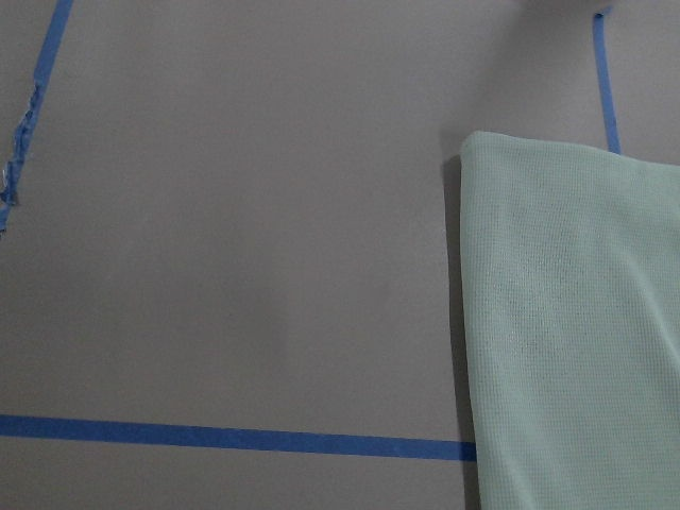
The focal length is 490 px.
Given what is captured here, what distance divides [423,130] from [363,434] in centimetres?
20.4

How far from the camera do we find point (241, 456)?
0.26 metres

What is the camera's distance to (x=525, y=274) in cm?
31.8

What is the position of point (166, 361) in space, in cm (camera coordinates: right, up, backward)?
(-9.4, -5.6, -26.6)

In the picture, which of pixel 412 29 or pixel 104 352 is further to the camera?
pixel 412 29

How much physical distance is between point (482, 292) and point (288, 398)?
13.5 centimetres

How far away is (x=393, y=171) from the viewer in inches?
12.91

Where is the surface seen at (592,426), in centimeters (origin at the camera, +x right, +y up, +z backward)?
(14.8, -9.9, -29.1)

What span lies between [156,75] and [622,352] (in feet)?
1.14

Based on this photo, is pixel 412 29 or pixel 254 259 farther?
pixel 412 29

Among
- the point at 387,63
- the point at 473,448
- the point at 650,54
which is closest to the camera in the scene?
the point at 473,448

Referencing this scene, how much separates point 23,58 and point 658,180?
44.3 centimetres

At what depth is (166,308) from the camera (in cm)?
27.5

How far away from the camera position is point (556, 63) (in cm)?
38.5

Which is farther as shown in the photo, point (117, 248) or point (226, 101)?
point (226, 101)

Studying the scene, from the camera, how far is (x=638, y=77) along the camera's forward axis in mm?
396

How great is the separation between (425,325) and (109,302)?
0.589ft

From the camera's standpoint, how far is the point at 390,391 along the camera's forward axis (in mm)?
279

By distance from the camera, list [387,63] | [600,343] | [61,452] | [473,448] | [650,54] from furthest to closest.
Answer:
1. [650,54]
2. [387,63]
3. [600,343]
4. [473,448]
5. [61,452]

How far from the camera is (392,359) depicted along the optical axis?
0.937ft

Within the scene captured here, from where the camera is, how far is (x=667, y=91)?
39.6cm

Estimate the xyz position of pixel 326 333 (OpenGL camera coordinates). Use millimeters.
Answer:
(-8, -43, -285)

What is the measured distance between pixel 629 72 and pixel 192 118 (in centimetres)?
34.1
